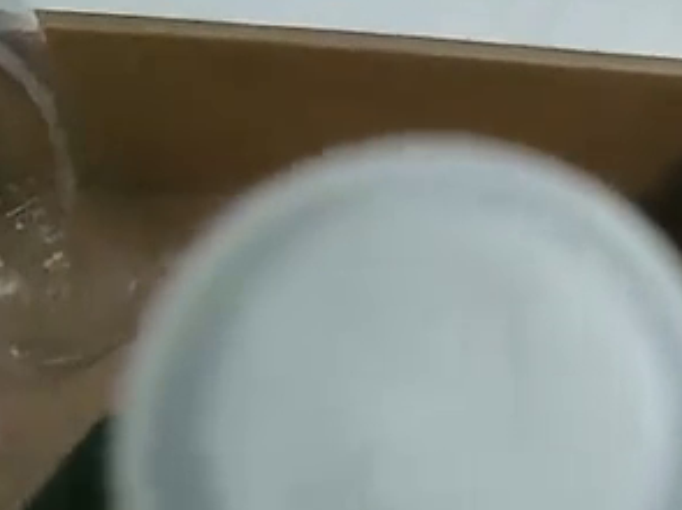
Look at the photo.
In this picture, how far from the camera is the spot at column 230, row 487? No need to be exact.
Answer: 107 millimetres
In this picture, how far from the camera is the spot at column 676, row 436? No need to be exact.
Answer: 100 millimetres
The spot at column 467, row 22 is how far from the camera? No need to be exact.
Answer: 250 millimetres
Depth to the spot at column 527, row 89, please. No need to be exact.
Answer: 180 millimetres
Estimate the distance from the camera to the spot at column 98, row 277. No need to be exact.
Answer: 219 millimetres
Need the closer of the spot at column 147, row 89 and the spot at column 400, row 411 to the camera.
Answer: the spot at column 400, row 411
